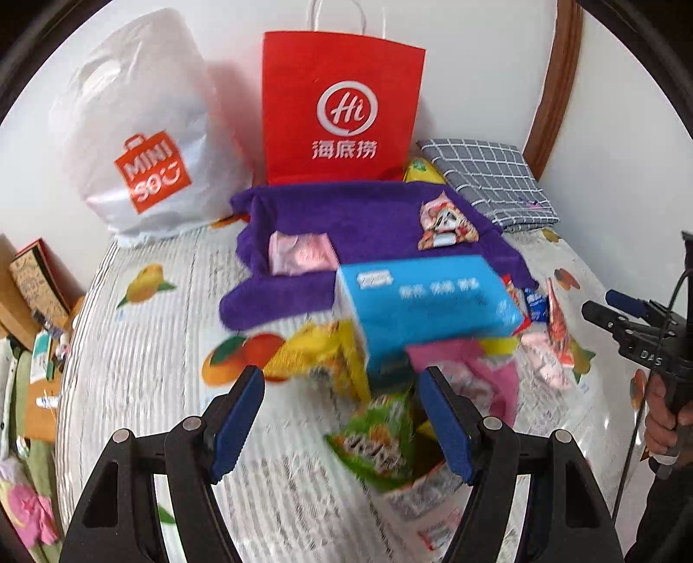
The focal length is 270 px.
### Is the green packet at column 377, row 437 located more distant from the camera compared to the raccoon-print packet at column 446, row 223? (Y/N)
N.

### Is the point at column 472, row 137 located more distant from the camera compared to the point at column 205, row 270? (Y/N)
Y.

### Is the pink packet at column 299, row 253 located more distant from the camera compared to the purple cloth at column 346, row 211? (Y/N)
N.

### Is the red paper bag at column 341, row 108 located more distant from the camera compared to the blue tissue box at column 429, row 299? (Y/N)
Y.

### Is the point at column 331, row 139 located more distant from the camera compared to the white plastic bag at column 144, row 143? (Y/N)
Y.

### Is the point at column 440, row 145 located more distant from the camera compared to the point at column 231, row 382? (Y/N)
Y.

